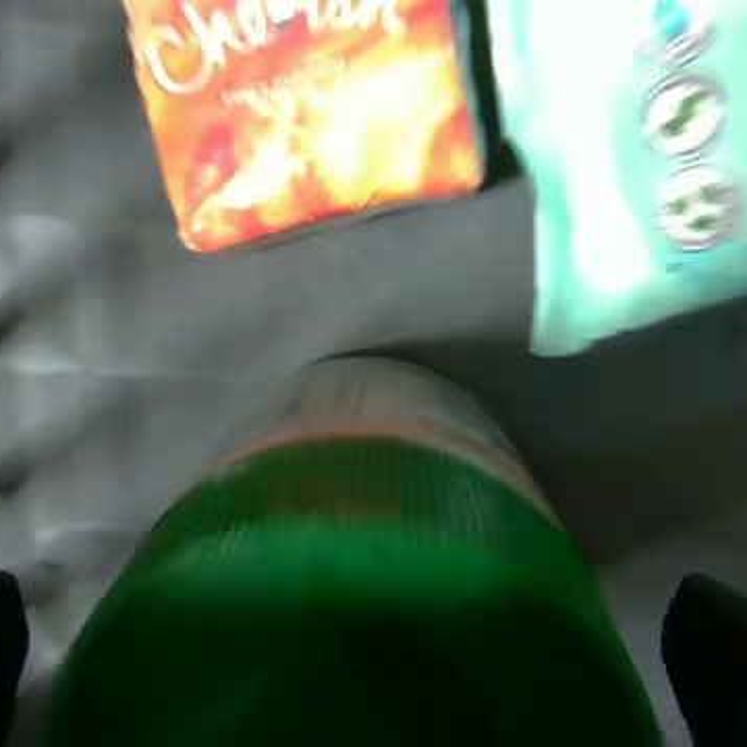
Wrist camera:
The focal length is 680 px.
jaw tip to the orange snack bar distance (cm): 7.9
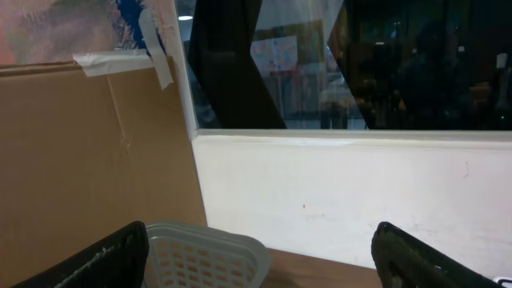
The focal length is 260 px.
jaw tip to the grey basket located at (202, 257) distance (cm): 44.5
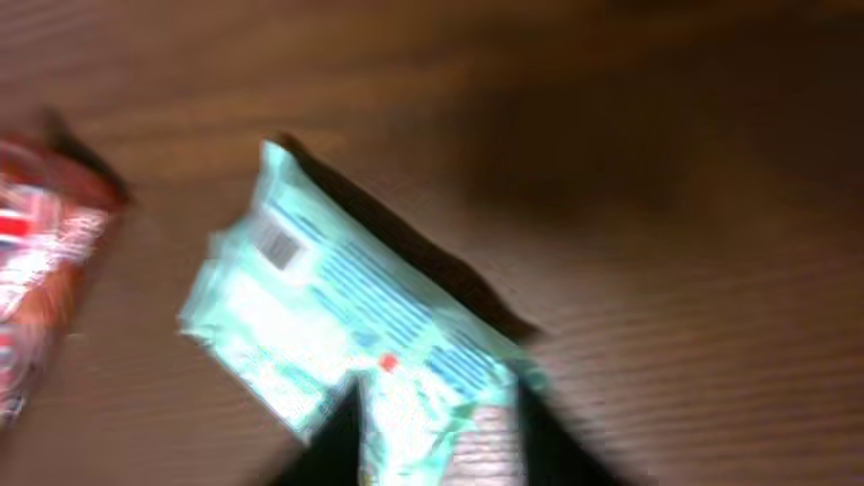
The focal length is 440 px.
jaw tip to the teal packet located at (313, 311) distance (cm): 7.5
